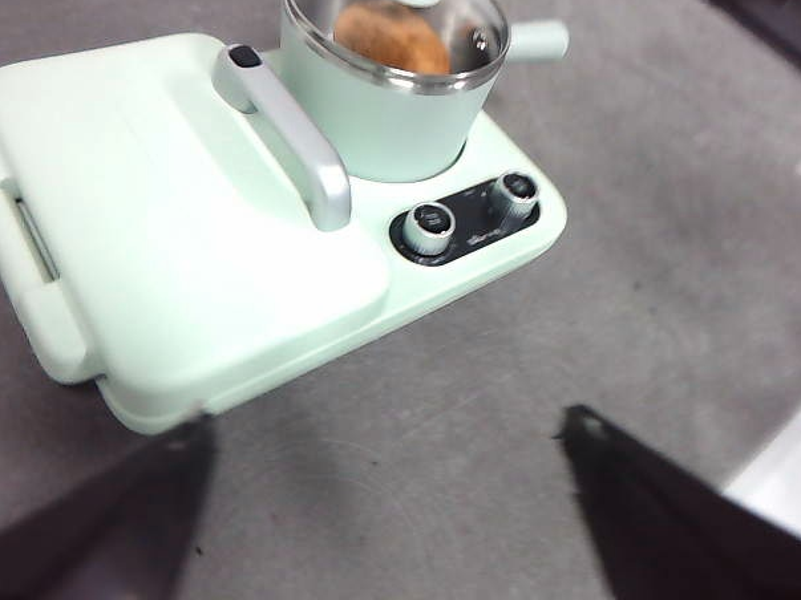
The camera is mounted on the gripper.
The approach depth from the fingertips to the potato located at (391, 36) is about 33.7 cm.
The gripper is lined up with the potato located at (391, 36) once it moves 0.1 cm left and 8.4 cm up.
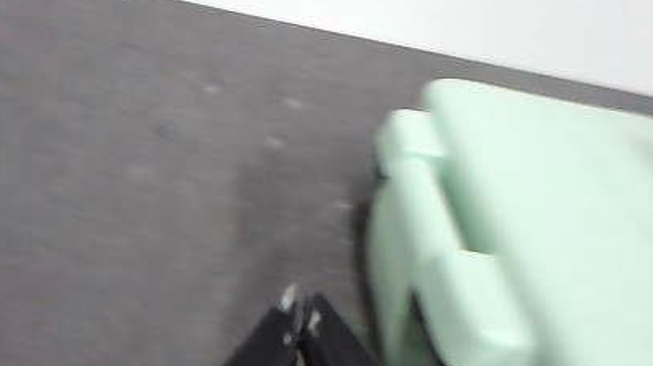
The approach depth from the fingertips to the flat griddle cover located at (610, 291) is about 12.0 cm.
